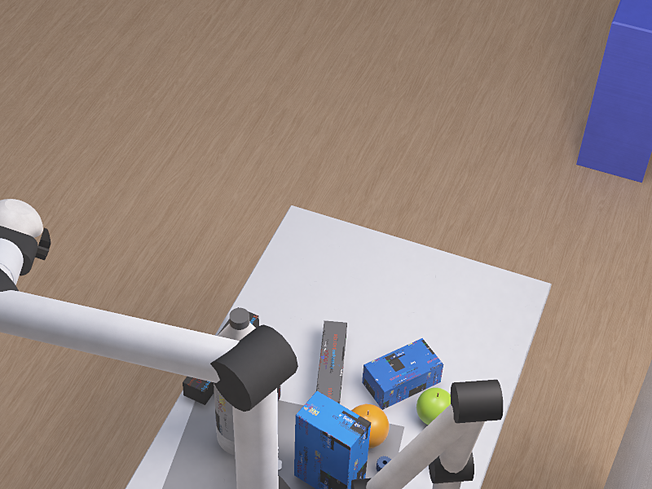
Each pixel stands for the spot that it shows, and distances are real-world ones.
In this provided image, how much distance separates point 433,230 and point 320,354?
46.87 inches

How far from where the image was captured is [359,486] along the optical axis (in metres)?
1.81

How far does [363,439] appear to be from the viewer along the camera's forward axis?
1.86 metres

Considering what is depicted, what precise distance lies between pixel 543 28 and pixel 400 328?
1940mm

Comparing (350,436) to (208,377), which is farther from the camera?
(350,436)

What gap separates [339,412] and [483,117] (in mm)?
1858

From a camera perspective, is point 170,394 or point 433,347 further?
point 170,394

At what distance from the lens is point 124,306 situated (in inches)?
118.79

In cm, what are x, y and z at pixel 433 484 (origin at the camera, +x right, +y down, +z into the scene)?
(16.4, 36.6, 184.7)

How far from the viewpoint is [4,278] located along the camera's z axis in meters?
1.66

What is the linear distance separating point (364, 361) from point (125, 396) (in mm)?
887

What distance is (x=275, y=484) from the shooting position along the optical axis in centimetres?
175.1

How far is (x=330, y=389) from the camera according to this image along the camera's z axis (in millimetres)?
2052

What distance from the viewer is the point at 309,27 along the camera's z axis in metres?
3.82

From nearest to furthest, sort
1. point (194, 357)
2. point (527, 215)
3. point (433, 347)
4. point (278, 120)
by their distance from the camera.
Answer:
point (194, 357) < point (433, 347) < point (527, 215) < point (278, 120)

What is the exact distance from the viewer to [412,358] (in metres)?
2.08

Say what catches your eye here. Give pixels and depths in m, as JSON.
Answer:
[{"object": "bowl", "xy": [20, 217], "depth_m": 1.887}]

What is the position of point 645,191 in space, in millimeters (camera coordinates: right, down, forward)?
(884, -148, 3361)
